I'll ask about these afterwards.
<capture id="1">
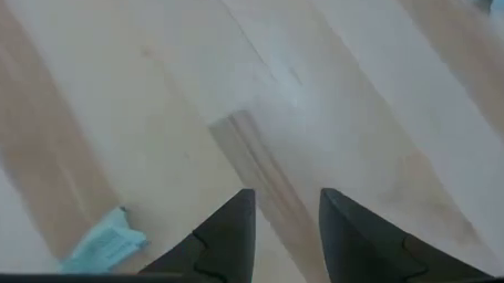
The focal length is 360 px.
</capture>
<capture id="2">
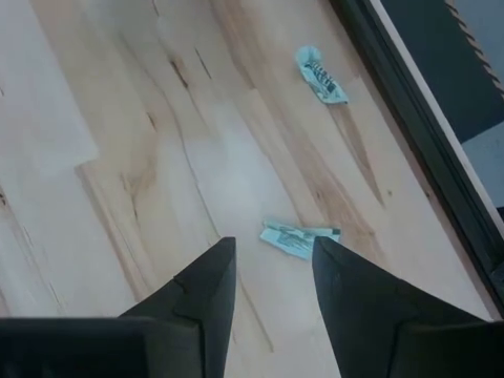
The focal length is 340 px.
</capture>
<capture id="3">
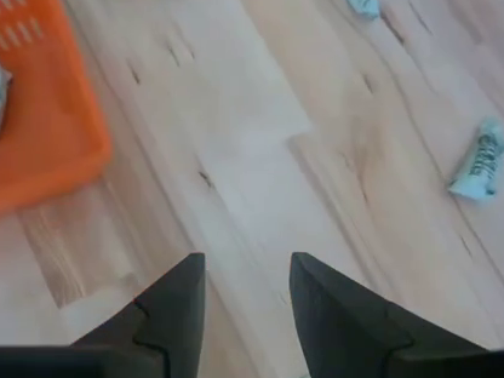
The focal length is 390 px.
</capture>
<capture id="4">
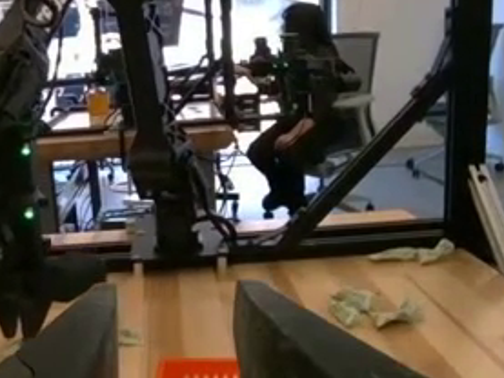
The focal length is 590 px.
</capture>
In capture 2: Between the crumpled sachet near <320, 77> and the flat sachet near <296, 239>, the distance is 5 inches.
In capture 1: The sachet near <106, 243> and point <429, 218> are 6 inches apart.
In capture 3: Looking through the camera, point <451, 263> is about 9 inches away.
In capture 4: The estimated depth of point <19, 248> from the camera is 19 inches.
